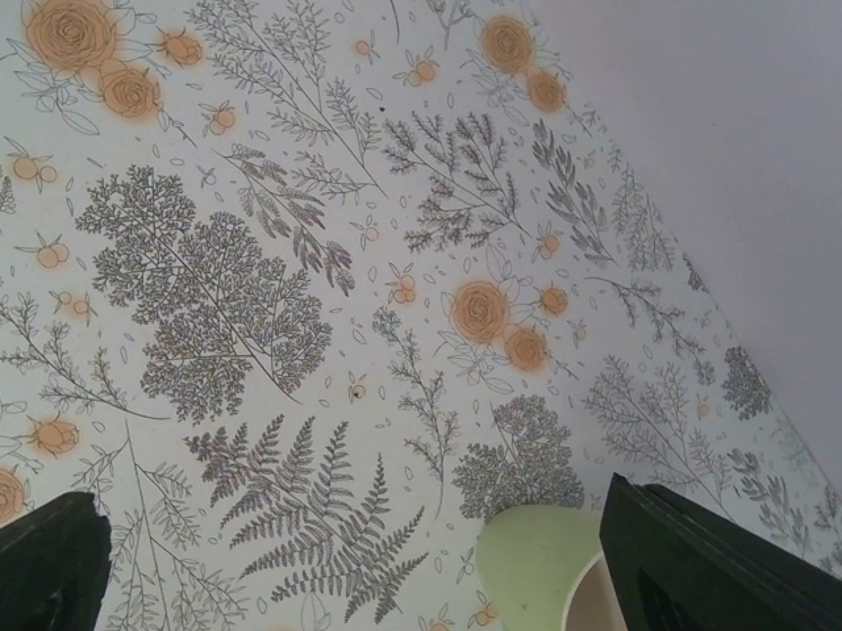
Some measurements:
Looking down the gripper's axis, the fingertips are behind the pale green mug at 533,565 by 0.133 meters.
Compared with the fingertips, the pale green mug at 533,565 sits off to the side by 0.083 meters right.
